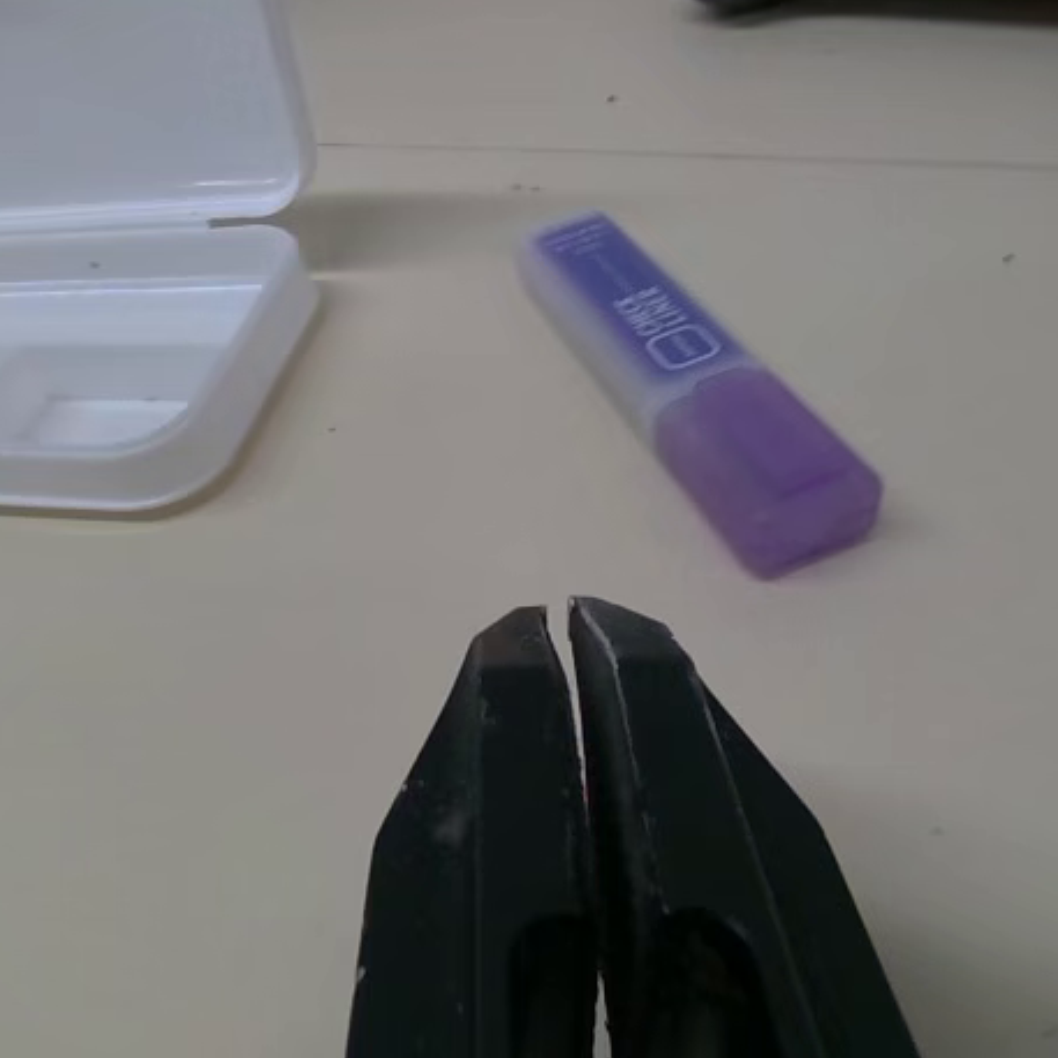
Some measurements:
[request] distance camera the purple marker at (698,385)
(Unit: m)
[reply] ~0.173 meters
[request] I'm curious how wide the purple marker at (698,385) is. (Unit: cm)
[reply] ~2.7 centimeters
